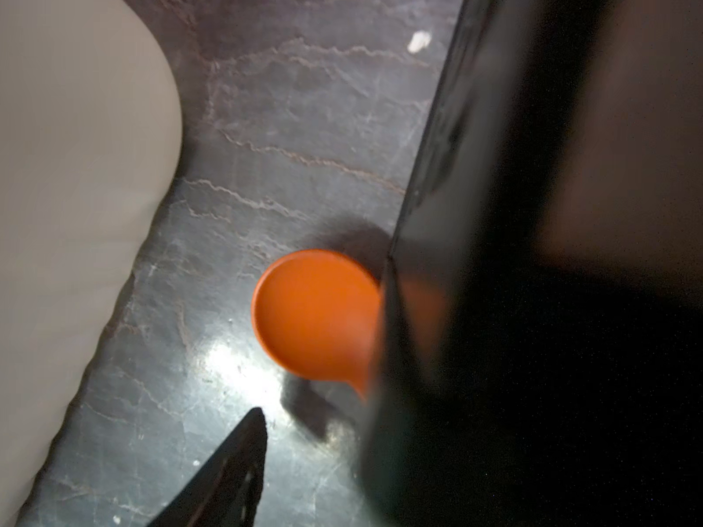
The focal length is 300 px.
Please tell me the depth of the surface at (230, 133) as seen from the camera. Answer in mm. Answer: 104
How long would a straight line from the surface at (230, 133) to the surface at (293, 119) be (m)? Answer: 0.023
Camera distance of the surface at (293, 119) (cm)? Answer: 10.1
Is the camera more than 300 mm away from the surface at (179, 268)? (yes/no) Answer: No
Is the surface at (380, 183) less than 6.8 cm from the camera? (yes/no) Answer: No
